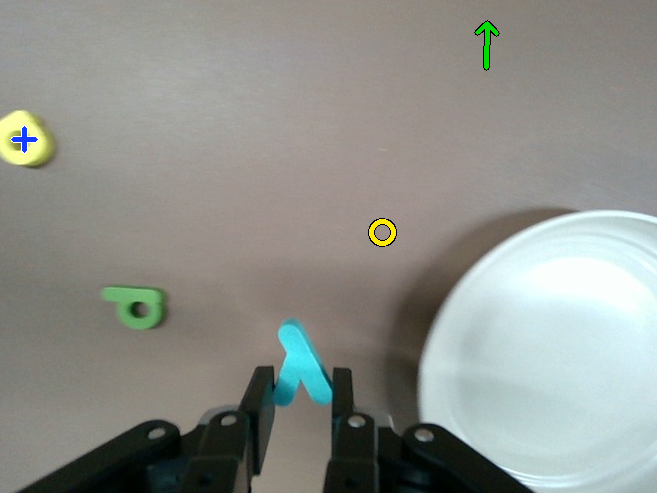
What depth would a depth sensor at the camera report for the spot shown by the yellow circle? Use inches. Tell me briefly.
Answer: Maybe 9.2 inches.
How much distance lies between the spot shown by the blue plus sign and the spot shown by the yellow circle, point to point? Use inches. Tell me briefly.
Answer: Roughly 8.1 inches in a straight line.
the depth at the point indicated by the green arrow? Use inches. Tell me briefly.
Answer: 8.6 inches or so.
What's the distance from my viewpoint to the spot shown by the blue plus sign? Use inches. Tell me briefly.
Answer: That's 8.5 inches.
